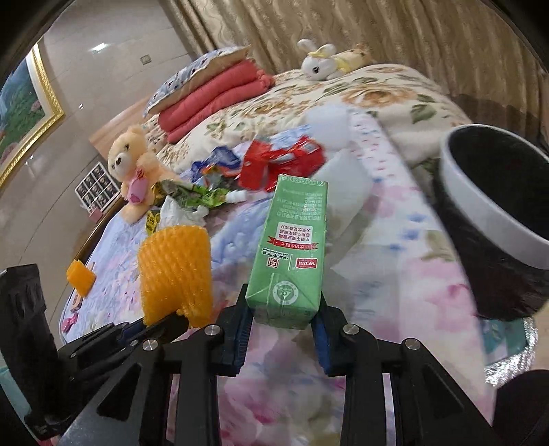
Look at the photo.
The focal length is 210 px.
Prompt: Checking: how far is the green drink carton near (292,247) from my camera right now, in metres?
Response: It's 0.104 m away.

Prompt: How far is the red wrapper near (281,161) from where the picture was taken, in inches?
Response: About 9.5 in from the camera.

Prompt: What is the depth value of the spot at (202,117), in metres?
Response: Roughly 0.805 m.

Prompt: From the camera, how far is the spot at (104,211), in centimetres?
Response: 83.7 cm from the camera.

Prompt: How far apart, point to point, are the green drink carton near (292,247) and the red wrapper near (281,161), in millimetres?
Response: My estimate is 165 mm.

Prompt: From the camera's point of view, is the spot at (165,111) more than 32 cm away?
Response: yes

